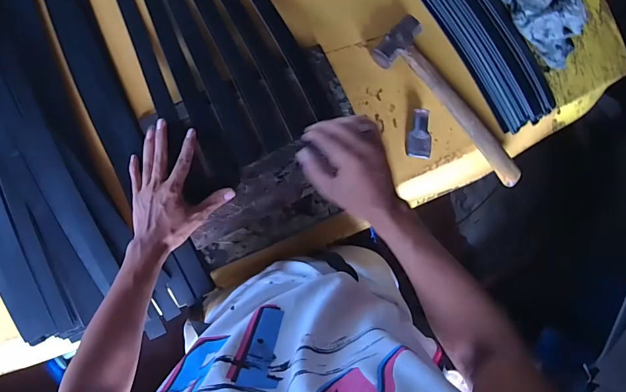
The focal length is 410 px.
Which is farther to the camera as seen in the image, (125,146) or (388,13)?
(388,13)

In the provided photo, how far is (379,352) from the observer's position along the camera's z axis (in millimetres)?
315

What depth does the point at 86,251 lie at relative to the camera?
517 mm

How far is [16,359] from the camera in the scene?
0.535 m

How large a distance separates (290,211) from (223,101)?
0.187 meters

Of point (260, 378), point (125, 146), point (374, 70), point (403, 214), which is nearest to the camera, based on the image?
point (260, 378)

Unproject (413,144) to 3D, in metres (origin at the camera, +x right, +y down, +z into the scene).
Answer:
(0.163, -0.081, 0.634)

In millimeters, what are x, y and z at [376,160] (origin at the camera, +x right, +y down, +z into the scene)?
(75, -41, 472)

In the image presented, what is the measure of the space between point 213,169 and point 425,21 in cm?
44.5

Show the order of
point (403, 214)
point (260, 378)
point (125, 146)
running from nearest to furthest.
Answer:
1. point (260, 378)
2. point (403, 214)
3. point (125, 146)

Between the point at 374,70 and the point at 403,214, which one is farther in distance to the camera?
the point at 374,70

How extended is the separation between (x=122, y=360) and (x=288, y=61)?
460 millimetres

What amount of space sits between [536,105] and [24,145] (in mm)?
860

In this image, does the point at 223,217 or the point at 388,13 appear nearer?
the point at 223,217

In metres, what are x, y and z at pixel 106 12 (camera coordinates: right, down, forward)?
(-0.317, -0.304, 0.547)

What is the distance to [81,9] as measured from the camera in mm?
539

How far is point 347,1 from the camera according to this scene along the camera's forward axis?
0.623 meters

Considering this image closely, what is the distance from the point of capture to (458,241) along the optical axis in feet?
4.936

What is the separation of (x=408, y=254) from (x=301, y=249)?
21.9cm

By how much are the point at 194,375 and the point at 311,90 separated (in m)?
0.410

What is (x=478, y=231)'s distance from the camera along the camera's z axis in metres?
1.495

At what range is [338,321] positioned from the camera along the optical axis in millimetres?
403

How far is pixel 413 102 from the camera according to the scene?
0.650m
